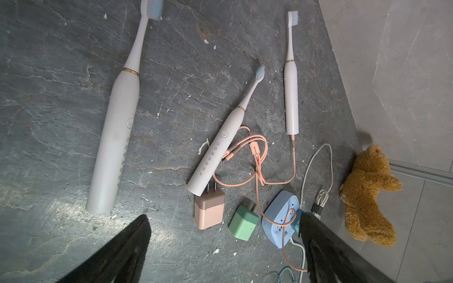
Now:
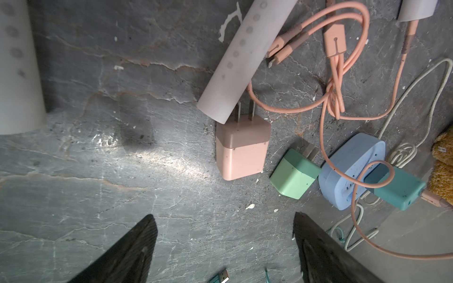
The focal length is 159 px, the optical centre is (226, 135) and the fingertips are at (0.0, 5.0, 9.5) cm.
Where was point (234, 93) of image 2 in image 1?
[205, 180]
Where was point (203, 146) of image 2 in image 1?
[187, 208]
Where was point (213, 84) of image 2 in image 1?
[195, 177]
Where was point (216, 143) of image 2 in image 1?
[194, 206]
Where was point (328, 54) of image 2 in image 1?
[252, 153]
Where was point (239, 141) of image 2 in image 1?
[208, 204]
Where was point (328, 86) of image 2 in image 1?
[256, 167]
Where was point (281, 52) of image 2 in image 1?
[228, 156]
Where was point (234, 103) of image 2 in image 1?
[205, 184]
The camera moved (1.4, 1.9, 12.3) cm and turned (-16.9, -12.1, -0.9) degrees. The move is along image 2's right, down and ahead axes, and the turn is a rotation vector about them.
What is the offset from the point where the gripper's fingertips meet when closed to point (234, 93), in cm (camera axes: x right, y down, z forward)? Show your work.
Same point in image 1: (205, 180)
Lens distortion: small, but non-square pixels can throw off triangulation
Estimated depth ≈ 10.7 cm
Right of the camera = (x − centre x) × depth ÷ focal length = (234 − 226) × 10.7 ÷ 159 = 0.5 cm
Down from the camera = (y − centre y) × depth ÷ focal length = (93 − 135) × 10.7 ÷ 159 = -2.8 cm
Offset = (right, down, depth) − fingertips = (0.5, -2.8, 10.7) − (0.0, 5.0, 9.5) = (0.5, -7.8, 1.2) cm
Would closing now pinch that exact spot? no
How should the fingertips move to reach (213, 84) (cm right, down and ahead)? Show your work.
Same point in image 1: (195, 177)
Lens distortion: small, but non-square pixels can throw off triangulation
Estimated depth ≈ 10.4 cm
Right of the camera ≈ -0.8 cm
Down from the camera ≈ -3.1 cm
Offset = (right, down, depth) − fingertips = (-0.8, -3.1, 10.4) − (0.0, 5.0, 9.5) = (-0.8, -8.1, 0.9) cm
Would closing now pinch that exact spot? no
